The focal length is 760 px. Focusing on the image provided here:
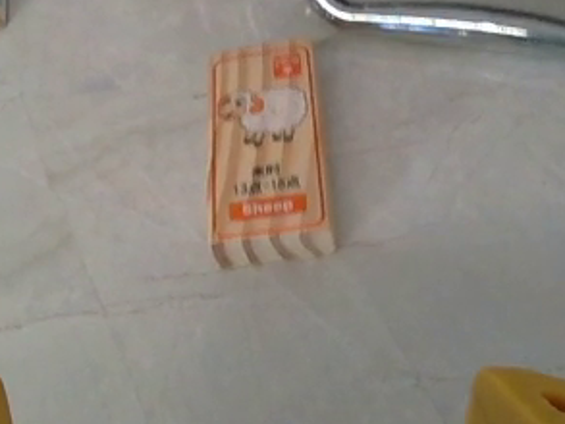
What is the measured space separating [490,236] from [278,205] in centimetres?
5.0

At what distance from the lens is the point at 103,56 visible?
23.5 centimetres

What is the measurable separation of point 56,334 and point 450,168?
0.348 feet

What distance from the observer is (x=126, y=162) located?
0.212 meters

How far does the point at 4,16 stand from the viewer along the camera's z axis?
0.822 feet

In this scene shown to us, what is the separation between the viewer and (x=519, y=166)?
0.189m

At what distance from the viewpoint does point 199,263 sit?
191 millimetres

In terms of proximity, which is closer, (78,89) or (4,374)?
(4,374)

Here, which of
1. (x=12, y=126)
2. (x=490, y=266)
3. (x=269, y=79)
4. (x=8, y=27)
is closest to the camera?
(x=490, y=266)

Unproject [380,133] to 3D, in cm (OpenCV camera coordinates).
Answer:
(2.6, -2.1, 20.1)

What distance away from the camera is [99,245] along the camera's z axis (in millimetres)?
199

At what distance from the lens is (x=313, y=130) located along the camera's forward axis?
187mm

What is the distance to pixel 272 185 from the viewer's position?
182 millimetres

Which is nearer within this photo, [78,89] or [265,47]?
[265,47]

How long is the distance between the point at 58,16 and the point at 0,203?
0.074m

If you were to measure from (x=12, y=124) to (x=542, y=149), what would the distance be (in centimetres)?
15.2

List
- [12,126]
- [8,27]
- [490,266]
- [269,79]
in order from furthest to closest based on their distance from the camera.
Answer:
[8,27], [12,126], [269,79], [490,266]

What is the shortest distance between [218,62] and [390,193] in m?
0.059

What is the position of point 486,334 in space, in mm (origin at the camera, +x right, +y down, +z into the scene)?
(44, 26, 170)

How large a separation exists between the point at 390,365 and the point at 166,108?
3.85 inches

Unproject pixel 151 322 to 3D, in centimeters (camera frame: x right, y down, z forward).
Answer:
(-3.2, 2.7, 18.5)

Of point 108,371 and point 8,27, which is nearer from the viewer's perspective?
point 108,371

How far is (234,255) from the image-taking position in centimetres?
18.4
